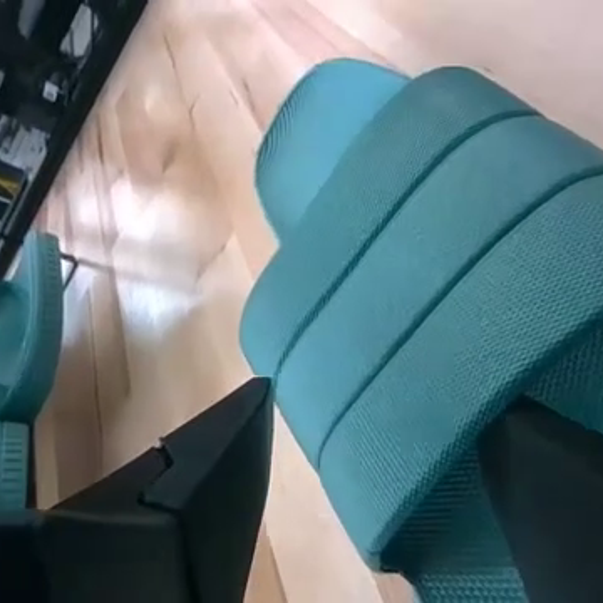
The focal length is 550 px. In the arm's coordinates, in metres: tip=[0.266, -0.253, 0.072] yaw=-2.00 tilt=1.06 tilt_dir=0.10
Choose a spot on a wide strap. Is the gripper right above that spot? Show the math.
Wide strap: pixel (456, 335)
Spot straight below the gripper: (384, 405)
Error right in the image ≈ 0.019 m
Error up in the image ≈ 0.010 m
Image right, in the arm's axes = (cos(yaw), sin(yaw)) = (cos(-2.00), sin(-2.00)) = (-0.416, -0.909)
Image up, in the arm's axes = (-sin(yaw), cos(yaw)) = (0.909, -0.416)
Move = error right × image right + error up × image up = 0.019 × (-0.416, -0.909) + 0.010 × (0.909, -0.416) = (0.001, -0.021) m
New position = tip + move = (0.266, -0.253) + (0.001, -0.021) = (0.267, -0.274) m
Length of the move = √(0.001² + (-0.021)²) = 0.021 m
Lined up (within 0.02 m)? 0.021 ≥ 0.02, so no
